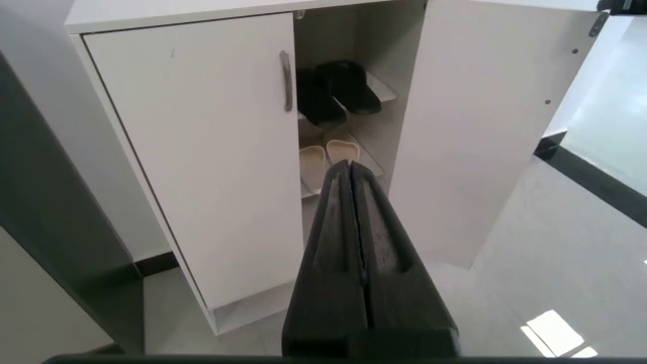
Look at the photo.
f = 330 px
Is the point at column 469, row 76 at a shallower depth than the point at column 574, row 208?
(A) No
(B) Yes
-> B
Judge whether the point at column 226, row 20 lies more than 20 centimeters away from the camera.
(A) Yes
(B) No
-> A
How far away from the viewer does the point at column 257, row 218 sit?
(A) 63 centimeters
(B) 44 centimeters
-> A
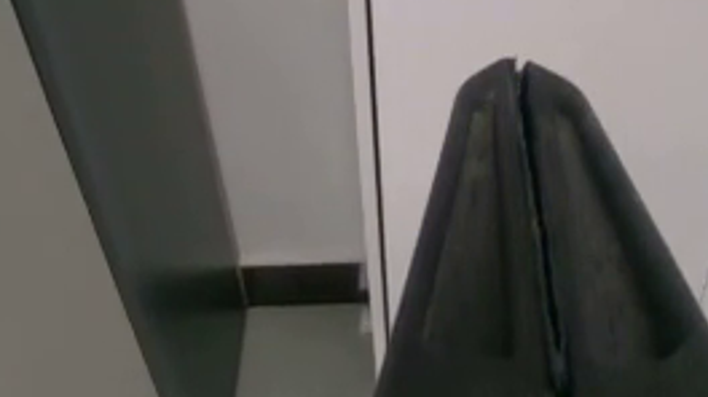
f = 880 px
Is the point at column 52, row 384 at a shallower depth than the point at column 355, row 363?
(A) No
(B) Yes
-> B
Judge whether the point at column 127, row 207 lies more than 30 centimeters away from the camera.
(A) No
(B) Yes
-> B
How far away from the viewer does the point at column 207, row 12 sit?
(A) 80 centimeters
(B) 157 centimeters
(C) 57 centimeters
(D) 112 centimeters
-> A
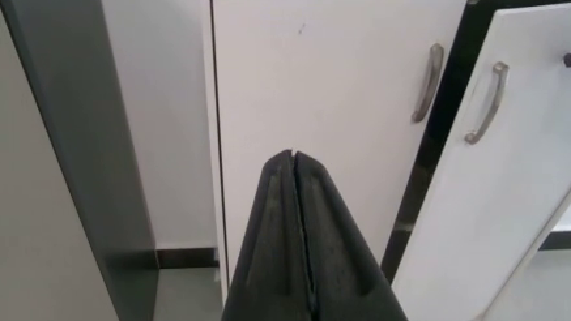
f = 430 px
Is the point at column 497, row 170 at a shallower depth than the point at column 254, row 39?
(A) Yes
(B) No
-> B
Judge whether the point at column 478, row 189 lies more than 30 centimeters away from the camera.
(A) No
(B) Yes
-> B
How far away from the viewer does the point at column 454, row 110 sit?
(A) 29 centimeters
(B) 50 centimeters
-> B
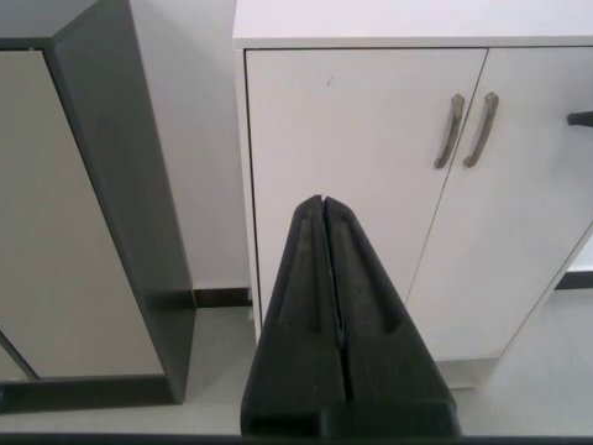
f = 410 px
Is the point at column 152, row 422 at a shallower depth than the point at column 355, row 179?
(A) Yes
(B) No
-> B
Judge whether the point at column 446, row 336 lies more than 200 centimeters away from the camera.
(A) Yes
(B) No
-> B
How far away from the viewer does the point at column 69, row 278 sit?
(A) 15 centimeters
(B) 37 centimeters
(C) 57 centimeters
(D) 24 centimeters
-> C
